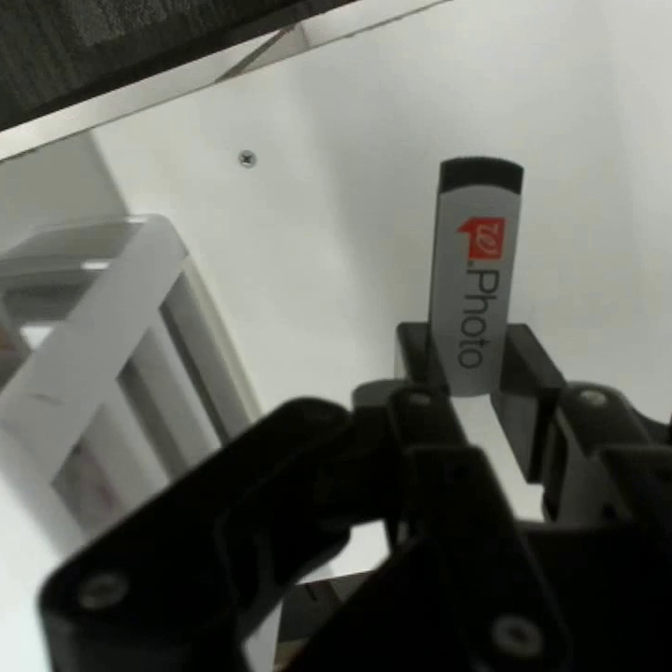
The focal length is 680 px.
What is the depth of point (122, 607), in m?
0.078
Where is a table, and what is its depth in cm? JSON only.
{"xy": [315, 233], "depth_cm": 32.5}
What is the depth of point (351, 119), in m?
0.301
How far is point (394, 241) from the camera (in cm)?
32.5
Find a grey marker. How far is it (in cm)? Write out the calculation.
Location: (477, 270)
Edges: (462, 396), (482, 158)
Size in the image = √((482 − 462)² + (396 − 158)²) = 239 px
True size ≈ 5.5 cm
Depth = focal length × true size / size in the image = 680 × 5.5 / 239 = 15.6 cm
